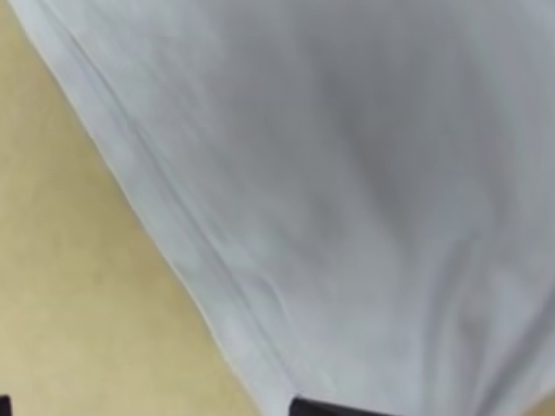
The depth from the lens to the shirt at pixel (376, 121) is 9.5 in.
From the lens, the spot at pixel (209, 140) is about 9.1 in away.
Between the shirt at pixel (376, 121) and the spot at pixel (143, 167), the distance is 4.1 in.
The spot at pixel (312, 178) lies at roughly 9.0 in from the camera.
